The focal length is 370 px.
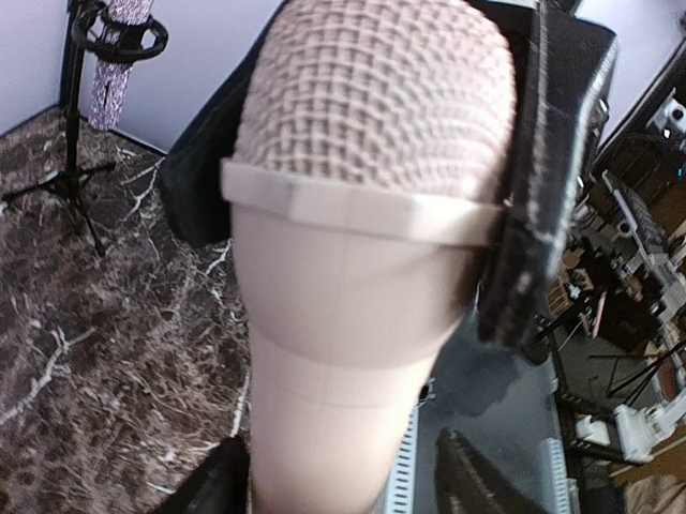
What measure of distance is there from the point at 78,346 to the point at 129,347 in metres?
0.062

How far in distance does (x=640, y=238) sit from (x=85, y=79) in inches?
44.14

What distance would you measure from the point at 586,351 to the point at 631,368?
1.022 metres

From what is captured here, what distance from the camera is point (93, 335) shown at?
35.6cm

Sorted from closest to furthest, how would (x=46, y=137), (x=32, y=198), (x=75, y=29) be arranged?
(x=75, y=29) → (x=32, y=198) → (x=46, y=137)

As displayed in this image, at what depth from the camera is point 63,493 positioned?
9.17 inches

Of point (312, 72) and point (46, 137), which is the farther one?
point (46, 137)

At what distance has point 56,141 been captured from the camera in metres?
0.505

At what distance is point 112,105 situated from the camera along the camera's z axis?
0.307m

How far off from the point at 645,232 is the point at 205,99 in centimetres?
83.6

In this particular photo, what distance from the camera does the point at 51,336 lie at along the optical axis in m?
0.326

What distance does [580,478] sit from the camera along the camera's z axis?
0.533m

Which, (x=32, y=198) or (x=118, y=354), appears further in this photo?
(x=32, y=198)

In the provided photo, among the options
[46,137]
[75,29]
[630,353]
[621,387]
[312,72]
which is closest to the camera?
[312,72]

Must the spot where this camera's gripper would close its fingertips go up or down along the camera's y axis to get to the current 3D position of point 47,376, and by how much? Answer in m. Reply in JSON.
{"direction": "down", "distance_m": 0.072}

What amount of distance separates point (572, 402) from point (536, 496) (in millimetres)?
270

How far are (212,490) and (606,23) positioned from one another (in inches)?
28.22

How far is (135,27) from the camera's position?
248 mm

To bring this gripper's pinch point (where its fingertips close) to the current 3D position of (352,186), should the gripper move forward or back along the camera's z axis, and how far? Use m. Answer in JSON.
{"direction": "back", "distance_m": 0.053}

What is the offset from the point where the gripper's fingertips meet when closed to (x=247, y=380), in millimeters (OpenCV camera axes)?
(-107, 93, 325)

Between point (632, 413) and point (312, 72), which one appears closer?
point (312, 72)

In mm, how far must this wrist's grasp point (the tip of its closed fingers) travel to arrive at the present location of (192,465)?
315

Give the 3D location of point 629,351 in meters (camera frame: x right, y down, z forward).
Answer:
(3.220, 1.016, 3.016)

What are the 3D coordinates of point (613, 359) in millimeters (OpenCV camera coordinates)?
(2687, 969, 2737)

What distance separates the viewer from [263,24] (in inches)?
20.10

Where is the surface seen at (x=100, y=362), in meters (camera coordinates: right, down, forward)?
(-0.260, 0.116, 0.341)

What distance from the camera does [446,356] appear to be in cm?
59.9
